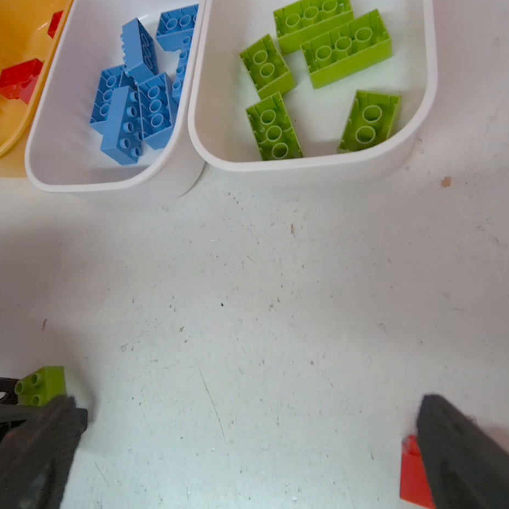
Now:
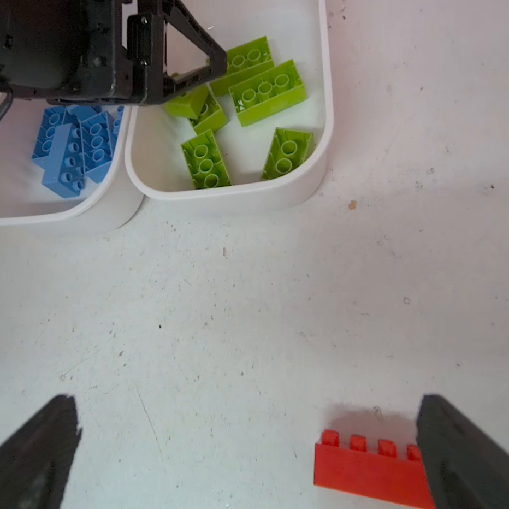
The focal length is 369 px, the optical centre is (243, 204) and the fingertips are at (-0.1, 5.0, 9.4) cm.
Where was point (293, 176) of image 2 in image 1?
[381, 149]
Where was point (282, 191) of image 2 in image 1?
[363, 165]
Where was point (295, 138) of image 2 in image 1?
[379, 103]
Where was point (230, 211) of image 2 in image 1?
[300, 184]
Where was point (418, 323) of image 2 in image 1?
out of view
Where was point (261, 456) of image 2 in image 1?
[332, 452]
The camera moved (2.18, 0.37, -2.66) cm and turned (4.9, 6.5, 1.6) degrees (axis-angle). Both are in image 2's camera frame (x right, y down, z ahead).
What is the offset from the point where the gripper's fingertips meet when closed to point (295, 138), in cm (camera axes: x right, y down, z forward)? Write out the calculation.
Same point in image 1: (379, 103)
Lens distortion: small
Corrected for the turn = (379, 103) rotated by (-4.9, -6.5, -1.6) degrees = (329, 136)
Parallax in x = 329 − 295 = 34 px
Pixels from centre = 329 − 243 = 86 px
Depth = (focal length × move right − pixels from centre × move ahead) ÷ parallax = (369 × 2.18 − 86 × (-2.66)) ÷ 34 = (804.42 − (-228.76)) ÷ 34 = 1033.18 ÷ 34 = 30.4 cm
Right of the camera ≈ 4.2 cm
Down from the camera ≈ -5.1 cm
Offset = (right, down, depth) − fingertips = (4.2, -5.1, 30.4) − (-0.1, 5.0, 9.4) = (4.3, -10.1, 21.0) cm
Would closing now pinch that exact spot? no
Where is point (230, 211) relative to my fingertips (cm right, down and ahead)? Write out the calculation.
Same point in image 1: (300, 184)
Lens distortion: small
Corrected for the turn = (300, 184) rotated by (-4.9, -6.5, -1.6) degrees = (258, 215)
Parallax in x = 258 − 230 = 28 px
Pixels from centre = 258 − 243 = 15 px
Depth = (focal length × move right − pixels from centre × move ahead) ÷ parallax = (369 × 2.18 − 15 × (-2.66)) ÷ 28 = (804.42 − (-39.9)) ÷ 28 = 844.32 ÷ 28 = 30.2 cm
Right of the camera = (x − centre x) × depth ÷ focal length = (230 − 243) × 30.2 ÷ 369 = -1.1 cm
Down from the camera = (y − centre y) × depth ÷ focal length = (211 − 204) × 30.2 ÷ 369 = 0.6 cm
Offset = (right, down, depth) − fingertips = (-1.1, 0.6, 30.2) − (-0.1, 5.0, 9.4) = (-1.0, -4.4, 20.8) cm
Would closing now pinch that exact spot? no
